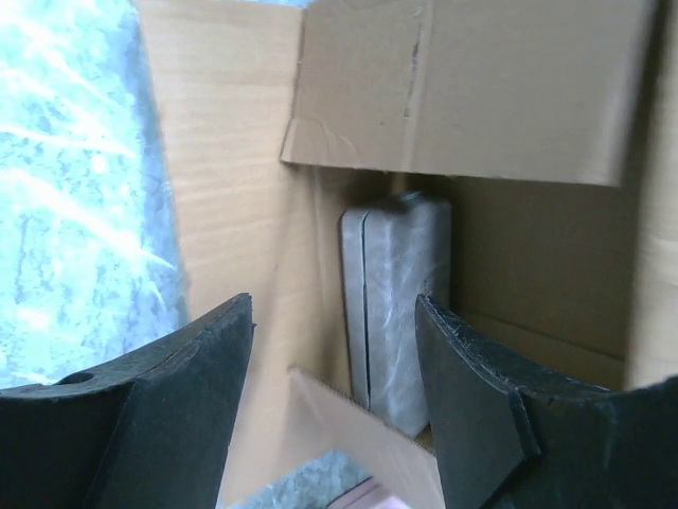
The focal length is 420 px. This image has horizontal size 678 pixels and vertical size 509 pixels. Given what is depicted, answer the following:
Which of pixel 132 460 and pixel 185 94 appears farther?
pixel 185 94

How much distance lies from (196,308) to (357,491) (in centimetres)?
20.3

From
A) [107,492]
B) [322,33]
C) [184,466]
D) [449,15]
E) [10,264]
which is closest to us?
[107,492]

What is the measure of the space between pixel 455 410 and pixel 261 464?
222 mm

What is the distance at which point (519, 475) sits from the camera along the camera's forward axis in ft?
0.214

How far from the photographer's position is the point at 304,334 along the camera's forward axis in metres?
0.272

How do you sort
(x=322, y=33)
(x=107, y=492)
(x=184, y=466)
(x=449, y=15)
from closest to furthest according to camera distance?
(x=107, y=492) → (x=184, y=466) → (x=449, y=15) → (x=322, y=33)

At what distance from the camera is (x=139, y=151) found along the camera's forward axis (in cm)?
20.3

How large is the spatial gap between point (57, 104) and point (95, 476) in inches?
7.09

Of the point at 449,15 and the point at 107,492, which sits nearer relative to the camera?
the point at 107,492

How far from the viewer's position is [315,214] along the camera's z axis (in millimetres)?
259

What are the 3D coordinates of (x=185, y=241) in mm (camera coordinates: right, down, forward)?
(-86, -6, 222)

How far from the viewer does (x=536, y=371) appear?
8.0 centimetres

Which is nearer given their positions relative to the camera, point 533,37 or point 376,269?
point 533,37

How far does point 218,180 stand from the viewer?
0.739 feet

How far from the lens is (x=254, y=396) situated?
262 mm

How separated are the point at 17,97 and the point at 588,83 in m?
0.220

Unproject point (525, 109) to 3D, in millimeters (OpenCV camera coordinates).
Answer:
(59, -47, 137)

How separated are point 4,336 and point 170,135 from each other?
12.1 cm

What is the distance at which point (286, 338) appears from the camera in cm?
26.5

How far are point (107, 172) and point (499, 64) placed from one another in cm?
17.8

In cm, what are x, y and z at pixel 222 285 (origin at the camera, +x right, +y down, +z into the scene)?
(-7.1, 1.9, 23.8)

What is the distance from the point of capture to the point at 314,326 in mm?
274
